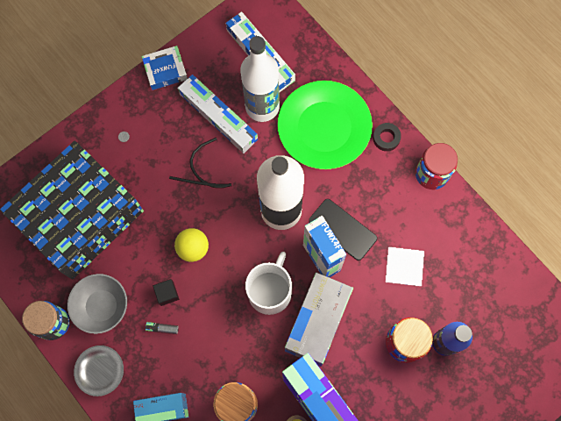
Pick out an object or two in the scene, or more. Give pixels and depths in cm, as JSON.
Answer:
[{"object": "plate", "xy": [324, 124], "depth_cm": 172.7}, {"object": "box", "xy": [72, 210], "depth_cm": 158.4}]

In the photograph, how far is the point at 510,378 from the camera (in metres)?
1.59

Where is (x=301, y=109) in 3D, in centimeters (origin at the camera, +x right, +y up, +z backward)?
(4.6, 22.5, -173.4)

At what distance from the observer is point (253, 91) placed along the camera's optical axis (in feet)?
5.18

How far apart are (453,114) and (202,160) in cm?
111.8

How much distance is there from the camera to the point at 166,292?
159.8cm

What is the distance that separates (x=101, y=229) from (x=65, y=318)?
7.81 inches

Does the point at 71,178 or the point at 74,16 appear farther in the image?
the point at 74,16

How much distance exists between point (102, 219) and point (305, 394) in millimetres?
566

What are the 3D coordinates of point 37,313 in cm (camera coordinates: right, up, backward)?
(-47.6, -20.2, -153.0)

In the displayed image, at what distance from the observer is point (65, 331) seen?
1607mm

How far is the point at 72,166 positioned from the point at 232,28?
474mm

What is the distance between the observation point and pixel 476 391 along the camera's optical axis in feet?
5.19

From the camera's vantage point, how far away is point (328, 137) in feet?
5.64

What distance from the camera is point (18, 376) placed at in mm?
2330

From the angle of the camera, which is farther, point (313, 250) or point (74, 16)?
point (74, 16)

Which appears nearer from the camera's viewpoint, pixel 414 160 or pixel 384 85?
pixel 414 160

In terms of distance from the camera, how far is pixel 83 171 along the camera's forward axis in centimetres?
160.5
